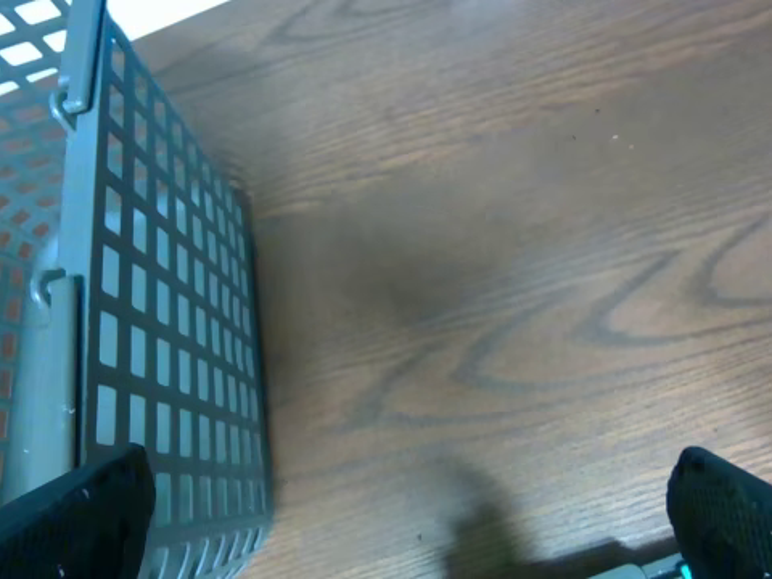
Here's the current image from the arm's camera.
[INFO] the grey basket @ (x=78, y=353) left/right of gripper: Left.
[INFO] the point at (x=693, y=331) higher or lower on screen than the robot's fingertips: Higher.
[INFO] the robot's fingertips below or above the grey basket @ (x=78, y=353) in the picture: Below.
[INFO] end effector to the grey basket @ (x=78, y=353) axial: 9.6 centimetres.
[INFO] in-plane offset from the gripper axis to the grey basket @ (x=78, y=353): Left by 12.7 centimetres / down by 3.6 centimetres.
